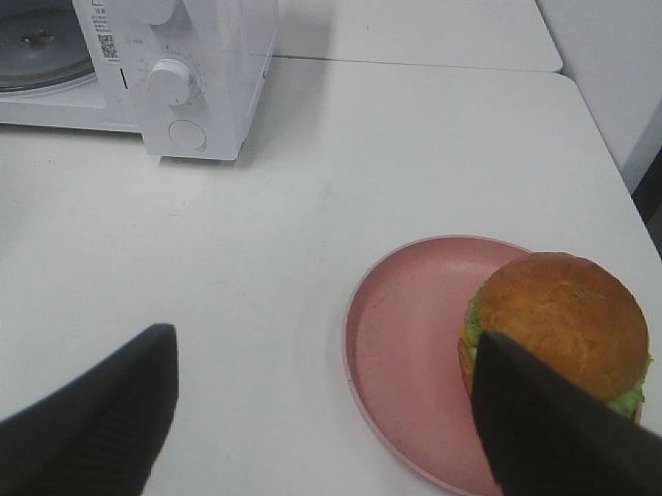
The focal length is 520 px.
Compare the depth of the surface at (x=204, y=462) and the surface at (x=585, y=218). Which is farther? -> surface at (x=585, y=218)
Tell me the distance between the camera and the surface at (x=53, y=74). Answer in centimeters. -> 54.1
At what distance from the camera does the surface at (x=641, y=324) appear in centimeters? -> 29.9
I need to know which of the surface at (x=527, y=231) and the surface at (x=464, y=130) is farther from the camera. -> surface at (x=464, y=130)
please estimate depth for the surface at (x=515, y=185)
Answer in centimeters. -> 53.1
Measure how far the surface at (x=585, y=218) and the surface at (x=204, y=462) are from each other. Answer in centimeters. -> 39.9
